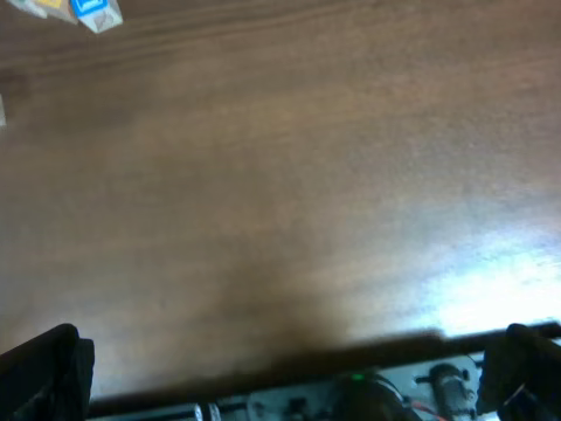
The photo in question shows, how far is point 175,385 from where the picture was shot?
0.36 m

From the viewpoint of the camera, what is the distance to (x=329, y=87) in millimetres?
349

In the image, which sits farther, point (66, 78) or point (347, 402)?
point (66, 78)

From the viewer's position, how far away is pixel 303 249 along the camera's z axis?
0.35 metres

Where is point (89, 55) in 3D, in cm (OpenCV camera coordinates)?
(-18.2, -14.8, 35.2)

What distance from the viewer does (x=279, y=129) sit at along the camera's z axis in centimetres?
35.1

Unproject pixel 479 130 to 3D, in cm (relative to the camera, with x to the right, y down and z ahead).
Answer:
(18.1, -7.3, 34.8)

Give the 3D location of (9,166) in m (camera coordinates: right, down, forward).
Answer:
(-0.263, -0.043, 0.357)

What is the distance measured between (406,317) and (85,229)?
1.031ft

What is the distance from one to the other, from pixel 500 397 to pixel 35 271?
0.40 m

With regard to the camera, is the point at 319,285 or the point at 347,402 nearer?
the point at 347,402

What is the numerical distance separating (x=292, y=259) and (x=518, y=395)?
0.27 metres

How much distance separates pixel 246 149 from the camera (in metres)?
0.35

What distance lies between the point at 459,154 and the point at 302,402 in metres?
0.27

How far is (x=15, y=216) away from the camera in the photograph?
35.9cm

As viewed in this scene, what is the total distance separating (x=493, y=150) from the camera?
1.144 ft

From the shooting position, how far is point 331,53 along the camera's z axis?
348 mm

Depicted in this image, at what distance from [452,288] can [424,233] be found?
0.187 feet

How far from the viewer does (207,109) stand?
352 millimetres

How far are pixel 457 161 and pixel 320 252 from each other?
0.489ft
